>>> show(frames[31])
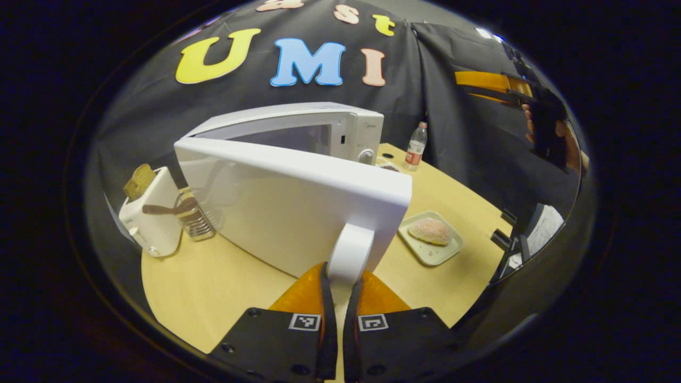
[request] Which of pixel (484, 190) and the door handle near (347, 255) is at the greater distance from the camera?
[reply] pixel (484, 190)
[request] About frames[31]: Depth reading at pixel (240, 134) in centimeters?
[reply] around 24.4 centimetres
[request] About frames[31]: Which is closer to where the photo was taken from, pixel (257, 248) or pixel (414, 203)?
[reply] pixel (257, 248)
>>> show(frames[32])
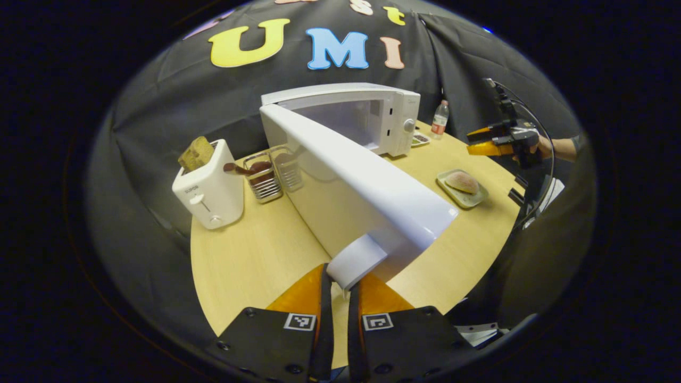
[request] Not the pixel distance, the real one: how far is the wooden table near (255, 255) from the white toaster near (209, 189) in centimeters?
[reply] around 19.3 centimetres
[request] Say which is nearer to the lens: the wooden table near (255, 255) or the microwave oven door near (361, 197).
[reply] the microwave oven door
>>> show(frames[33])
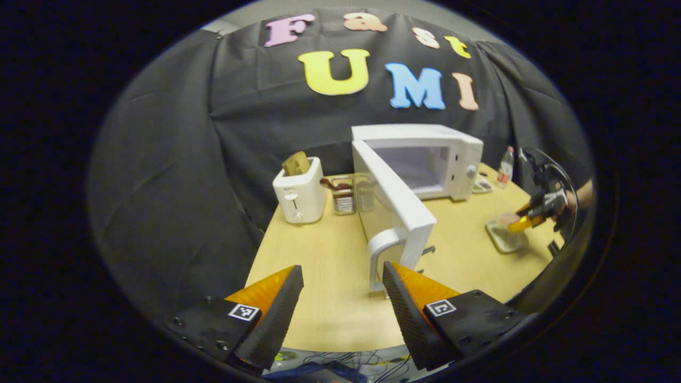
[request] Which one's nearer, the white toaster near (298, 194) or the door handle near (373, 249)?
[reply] the door handle
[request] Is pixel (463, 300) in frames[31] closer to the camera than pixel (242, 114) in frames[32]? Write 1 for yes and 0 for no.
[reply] 1
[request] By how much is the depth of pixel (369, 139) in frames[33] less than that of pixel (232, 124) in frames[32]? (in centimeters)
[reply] 7.1 centimetres
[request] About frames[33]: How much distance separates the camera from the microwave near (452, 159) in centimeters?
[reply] around 47.7 centimetres
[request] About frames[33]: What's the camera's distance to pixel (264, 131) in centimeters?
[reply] around 69.1 centimetres
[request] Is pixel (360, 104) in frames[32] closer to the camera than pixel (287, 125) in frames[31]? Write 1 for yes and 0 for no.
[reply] 0
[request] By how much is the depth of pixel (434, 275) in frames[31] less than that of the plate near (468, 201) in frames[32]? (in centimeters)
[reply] 11.8 centimetres
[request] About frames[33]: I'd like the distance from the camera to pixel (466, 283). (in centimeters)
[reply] around 27.9 centimetres
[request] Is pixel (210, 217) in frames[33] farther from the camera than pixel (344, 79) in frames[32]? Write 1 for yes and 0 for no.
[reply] 0
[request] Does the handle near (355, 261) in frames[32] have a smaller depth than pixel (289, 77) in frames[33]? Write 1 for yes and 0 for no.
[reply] 1
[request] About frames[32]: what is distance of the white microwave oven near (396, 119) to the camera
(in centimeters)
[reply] around 44.0 centimetres
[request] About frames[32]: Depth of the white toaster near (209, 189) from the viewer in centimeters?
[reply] around 28.1 centimetres
